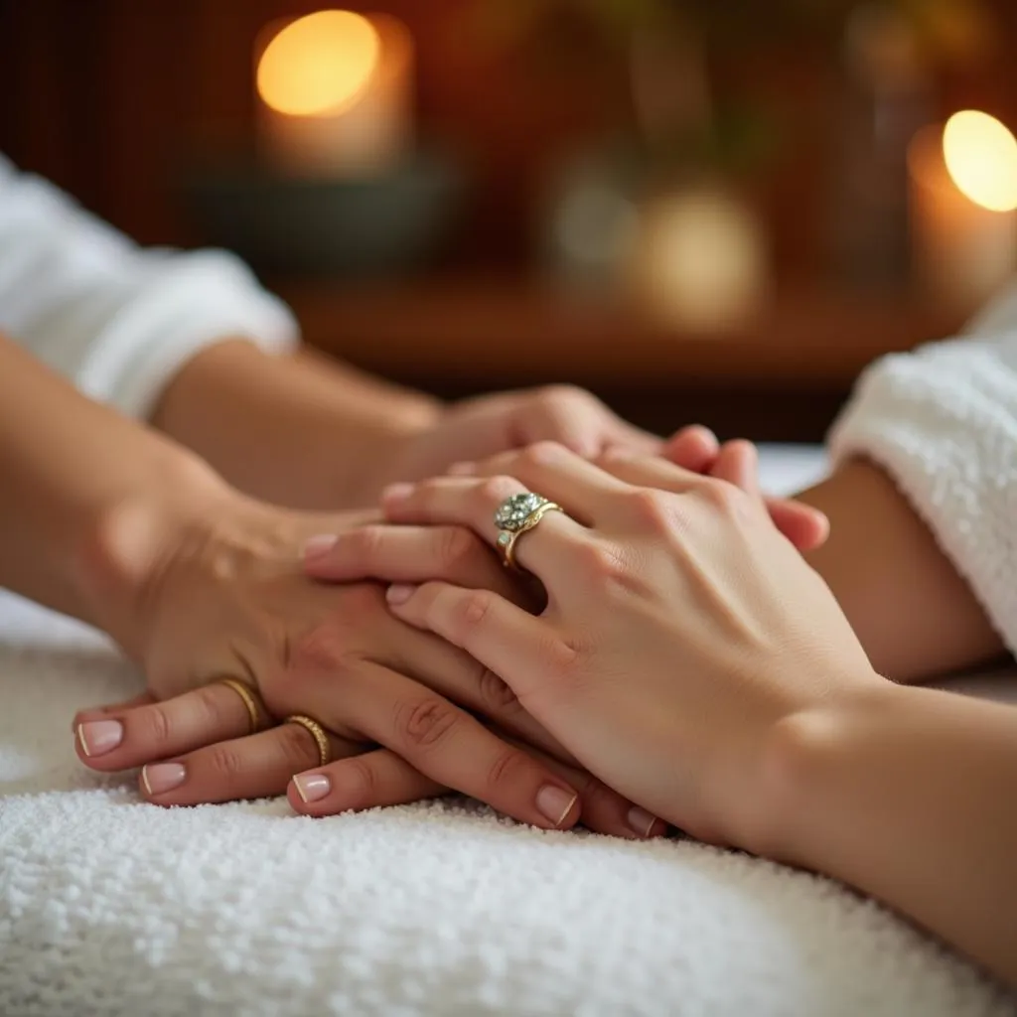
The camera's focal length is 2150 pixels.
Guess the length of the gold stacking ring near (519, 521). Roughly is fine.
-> 2 centimeters.
